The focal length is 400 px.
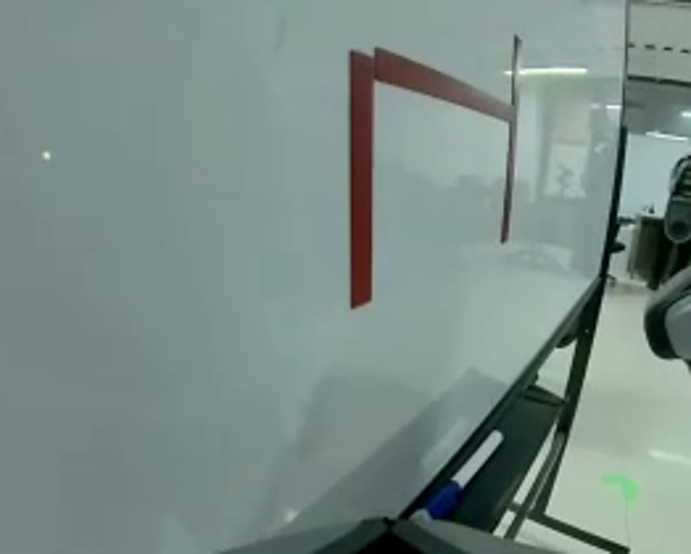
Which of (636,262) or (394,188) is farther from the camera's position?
(636,262)

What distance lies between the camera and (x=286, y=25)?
9.6cm

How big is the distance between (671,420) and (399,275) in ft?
7.33

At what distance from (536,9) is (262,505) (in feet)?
1.04

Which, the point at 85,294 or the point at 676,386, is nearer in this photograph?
the point at 85,294

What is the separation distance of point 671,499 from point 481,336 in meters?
1.62

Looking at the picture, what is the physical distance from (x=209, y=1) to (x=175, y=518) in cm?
12.6

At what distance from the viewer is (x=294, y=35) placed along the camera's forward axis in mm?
99

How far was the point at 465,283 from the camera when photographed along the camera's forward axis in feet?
0.68

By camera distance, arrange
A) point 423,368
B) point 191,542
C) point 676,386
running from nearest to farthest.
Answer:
1. point 191,542
2. point 423,368
3. point 676,386

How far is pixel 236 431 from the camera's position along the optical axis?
105 millimetres

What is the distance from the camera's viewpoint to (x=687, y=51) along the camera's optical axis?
310.8 centimetres

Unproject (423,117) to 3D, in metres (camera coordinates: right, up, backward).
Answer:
(0.029, 0.063, -0.150)

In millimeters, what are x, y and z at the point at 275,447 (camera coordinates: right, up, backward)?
(-23, -53, -118)

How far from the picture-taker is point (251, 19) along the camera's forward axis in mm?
89

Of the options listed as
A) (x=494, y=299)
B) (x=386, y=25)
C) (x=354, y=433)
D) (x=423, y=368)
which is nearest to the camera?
(x=386, y=25)

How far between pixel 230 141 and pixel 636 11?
446.4 centimetres

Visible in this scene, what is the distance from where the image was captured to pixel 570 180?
1.210 ft

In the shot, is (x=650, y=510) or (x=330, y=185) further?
(x=650, y=510)

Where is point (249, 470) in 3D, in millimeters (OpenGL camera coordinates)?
(-30, -58, -111)

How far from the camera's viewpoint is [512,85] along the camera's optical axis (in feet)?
0.69

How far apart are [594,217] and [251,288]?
60.7 cm

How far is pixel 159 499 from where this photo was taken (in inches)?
3.47
